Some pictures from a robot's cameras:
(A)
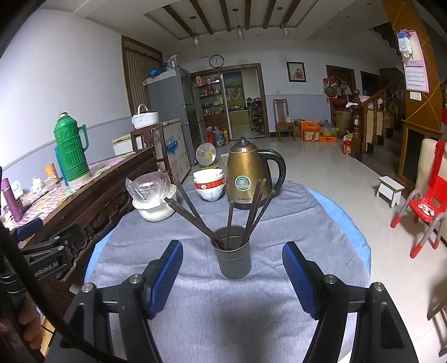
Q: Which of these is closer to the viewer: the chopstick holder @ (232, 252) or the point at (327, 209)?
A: chopstick holder @ (232, 252)
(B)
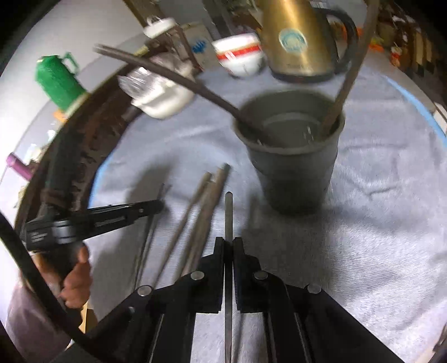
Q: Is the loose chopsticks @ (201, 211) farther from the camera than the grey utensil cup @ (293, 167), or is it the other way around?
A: loose chopsticks
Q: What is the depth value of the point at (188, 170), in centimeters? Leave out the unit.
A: 26.0
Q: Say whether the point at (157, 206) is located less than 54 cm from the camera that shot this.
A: Yes
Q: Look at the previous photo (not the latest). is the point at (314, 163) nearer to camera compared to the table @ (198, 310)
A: No
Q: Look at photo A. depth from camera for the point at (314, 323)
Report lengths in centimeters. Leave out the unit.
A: 22.3
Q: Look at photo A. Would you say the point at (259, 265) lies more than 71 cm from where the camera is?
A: No
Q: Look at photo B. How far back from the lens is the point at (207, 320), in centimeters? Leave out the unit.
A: 14.6
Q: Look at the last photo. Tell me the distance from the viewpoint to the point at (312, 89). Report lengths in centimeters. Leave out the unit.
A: 26.2
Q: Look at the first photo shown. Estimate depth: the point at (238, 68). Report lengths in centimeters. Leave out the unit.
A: 404.9
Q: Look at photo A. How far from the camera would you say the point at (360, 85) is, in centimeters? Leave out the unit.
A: 360.1
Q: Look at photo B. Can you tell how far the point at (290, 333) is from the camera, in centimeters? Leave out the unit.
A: 4.5
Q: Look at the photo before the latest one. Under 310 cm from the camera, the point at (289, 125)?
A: No
